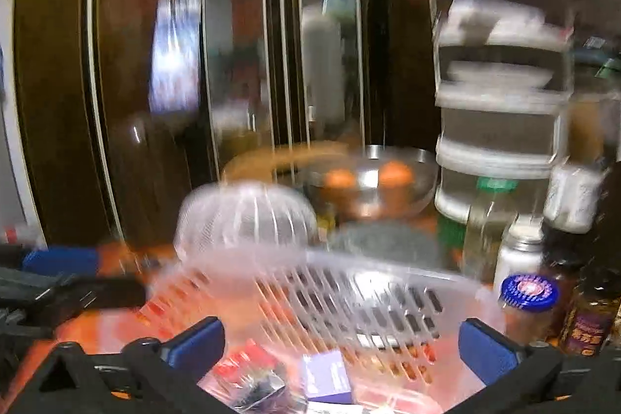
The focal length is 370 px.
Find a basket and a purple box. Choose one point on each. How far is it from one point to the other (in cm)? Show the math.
Basket: at (392, 319), depth: about 32.3 cm
Purple box: at (324, 374), depth: about 30.0 cm
Offset across the image: about 7.5 cm
Depth offset = 32.3 - 30.0 = 2.3 cm
Straight-line distance = sqrt(offset across the image^2 + depth offset^2) = sqrt(7.5^2 + 2.3^2) = 7.8 cm
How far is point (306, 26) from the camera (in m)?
1.077
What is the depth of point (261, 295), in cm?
38.5
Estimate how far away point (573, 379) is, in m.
0.073
